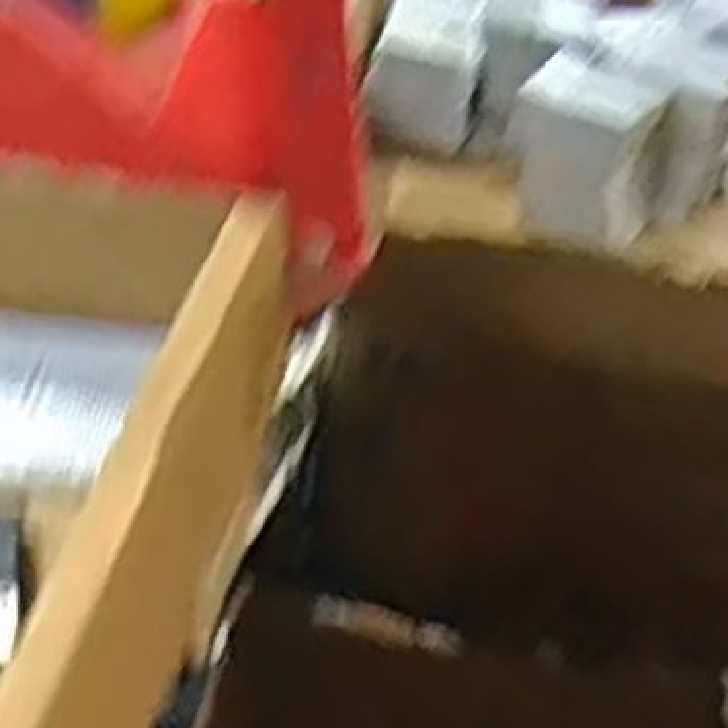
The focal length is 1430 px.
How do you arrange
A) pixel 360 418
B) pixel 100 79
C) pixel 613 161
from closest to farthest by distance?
pixel 100 79 → pixel 613 161 → pixel 360 418

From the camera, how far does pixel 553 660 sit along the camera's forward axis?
0.816m

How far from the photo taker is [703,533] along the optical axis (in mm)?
820

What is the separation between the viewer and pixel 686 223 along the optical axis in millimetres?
734

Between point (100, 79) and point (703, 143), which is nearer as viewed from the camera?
point (100, 79)

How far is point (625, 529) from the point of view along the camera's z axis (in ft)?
2.688

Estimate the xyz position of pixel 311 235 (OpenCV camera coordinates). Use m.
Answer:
(-0.014, -0.035, 0.389)

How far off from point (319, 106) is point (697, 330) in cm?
27.4

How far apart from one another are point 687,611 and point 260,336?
21.38 inches

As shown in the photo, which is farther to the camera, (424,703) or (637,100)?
(424,703)

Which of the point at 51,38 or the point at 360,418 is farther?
the point at 360,418

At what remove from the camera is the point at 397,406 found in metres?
0.794

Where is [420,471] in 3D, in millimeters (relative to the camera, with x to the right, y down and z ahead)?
(32, 61, 814)

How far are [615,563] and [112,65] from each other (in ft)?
1.735

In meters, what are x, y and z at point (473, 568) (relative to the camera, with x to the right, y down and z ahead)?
(0.064, 0.120, 0.838)

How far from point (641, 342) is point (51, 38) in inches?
12.11

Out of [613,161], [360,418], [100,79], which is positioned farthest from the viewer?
[360,418]

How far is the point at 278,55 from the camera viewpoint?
14.12 inches

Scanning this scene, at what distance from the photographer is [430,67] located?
0.745 meters

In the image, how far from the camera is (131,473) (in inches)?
11.64

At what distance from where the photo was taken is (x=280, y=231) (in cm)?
36.9

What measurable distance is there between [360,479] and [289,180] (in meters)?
0.457

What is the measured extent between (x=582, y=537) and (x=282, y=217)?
19.54 inches
